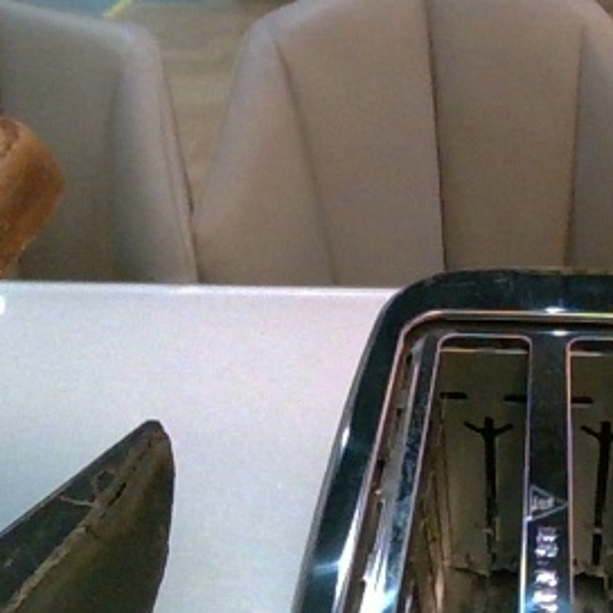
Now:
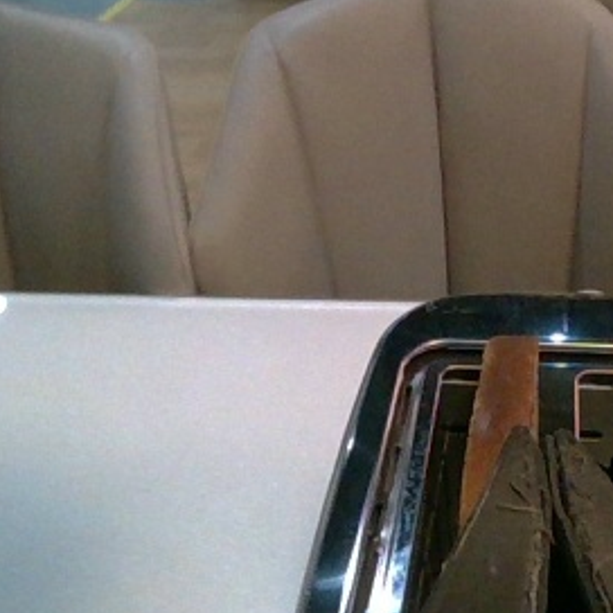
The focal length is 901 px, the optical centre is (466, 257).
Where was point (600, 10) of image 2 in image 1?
[595, 8]
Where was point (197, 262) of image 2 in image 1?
[200, 251]
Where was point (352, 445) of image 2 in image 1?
[353, 413]
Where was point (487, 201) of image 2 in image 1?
[484, 193]
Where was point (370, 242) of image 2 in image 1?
[369, 233]
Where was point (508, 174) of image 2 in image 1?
[504, 167]
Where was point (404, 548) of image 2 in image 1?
[406, 498]
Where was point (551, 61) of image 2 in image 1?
[545, 56]
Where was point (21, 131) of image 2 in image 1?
[27, 125]
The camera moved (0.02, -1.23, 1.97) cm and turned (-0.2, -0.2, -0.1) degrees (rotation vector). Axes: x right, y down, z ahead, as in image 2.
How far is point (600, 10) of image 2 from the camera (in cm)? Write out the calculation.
Match in image 1: (595, 8)
Lens distortion: small
Corrected for the turn = (595, 8) rotated by (0.2, 0.2, 0.1) degrees = (599, 5)
Parallax in y = 5 − 10 = -5 px, too small to triangulate
Estimated depth ≈ 89.9 cm
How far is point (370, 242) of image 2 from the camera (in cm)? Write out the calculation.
Match in image 1: (369, 233)
Lens distortion: small
Corrected for the turn = (369, 233) rotated by (0.2, 0.2, 0.1) degrees = (372, 230)
Parallax in y = 230 − 242 = -12 px
Pixels from centre = 230 − 257 = -27 px
Depth = (focal length × move down − pixels from centre × move ahead) / parallax = (901 × (-1.23) − (-27) × 1.97) / (-12) = (-1108.23 − (-53.19)) / (-12) = -1055.04 / (-12) = 87.9 cm
